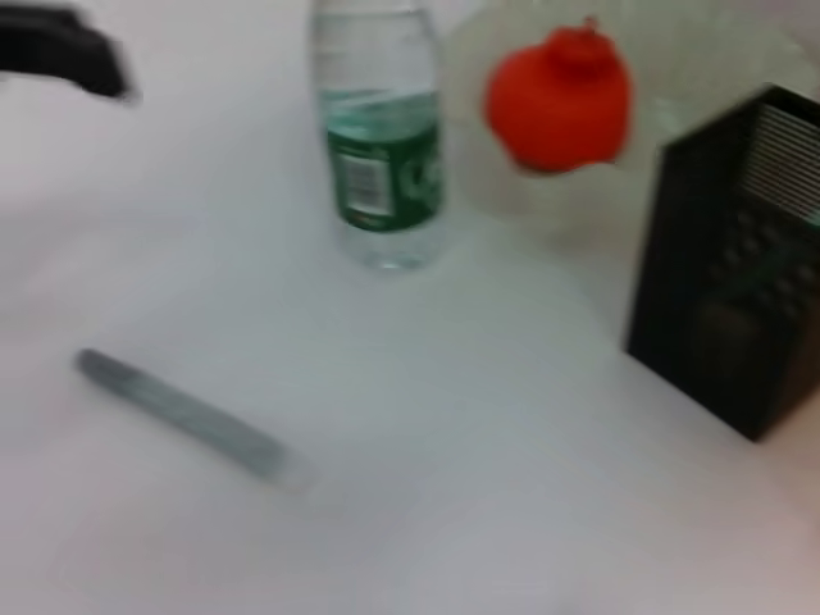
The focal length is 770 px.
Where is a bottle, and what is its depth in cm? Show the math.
Position in the image: (374, 45)
Opposite edges: (327, 136), (438, 131)
Size in the image = √((438 - 327)² + (136 - 131)²) = 111 px
True size ≈ 5.2 cm
Distance from the camera = focal length × true size / size in the image = 770 × 5.2 / 111 = 36.1 cm
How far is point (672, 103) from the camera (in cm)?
49.9
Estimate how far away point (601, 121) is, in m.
0.440
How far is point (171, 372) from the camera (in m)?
0.367
